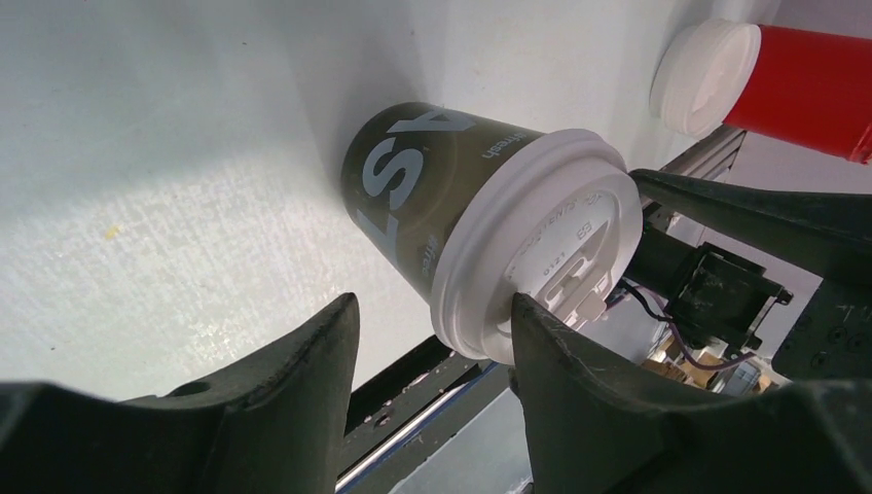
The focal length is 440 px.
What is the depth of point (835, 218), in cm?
11.8
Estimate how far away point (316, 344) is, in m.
0.098
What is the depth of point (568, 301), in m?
0.164
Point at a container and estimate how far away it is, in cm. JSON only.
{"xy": [495, 206], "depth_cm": 12.5}
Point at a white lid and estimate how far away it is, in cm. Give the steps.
Pixel: (546, 234)
Endpoints: (481, 357), (599, 137)
Span in the image = sqrt((599 - 481)**2 + (357 - 137)**2) = 250 px
Real span ~ 8.0 cm
Distance from the camera = focal length * real span / span in the image = 440 * 8.0 / 250 = 14.1 cm
